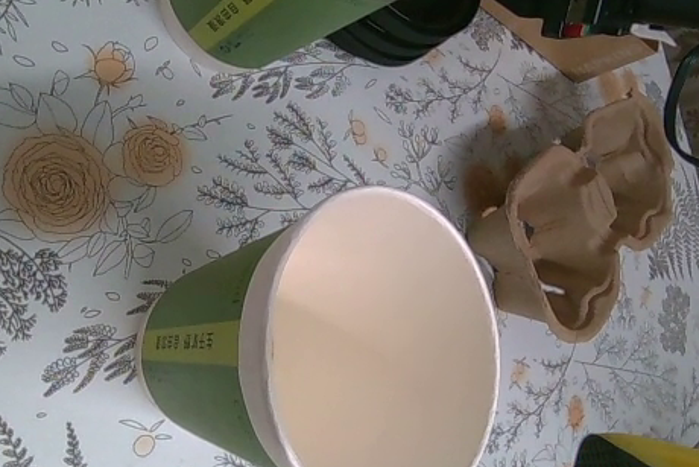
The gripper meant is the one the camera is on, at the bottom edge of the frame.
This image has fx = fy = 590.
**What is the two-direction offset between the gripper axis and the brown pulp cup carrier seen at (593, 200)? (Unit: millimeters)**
196 mm right, then 61 mm down

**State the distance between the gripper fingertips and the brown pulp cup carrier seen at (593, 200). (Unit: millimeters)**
342 mm

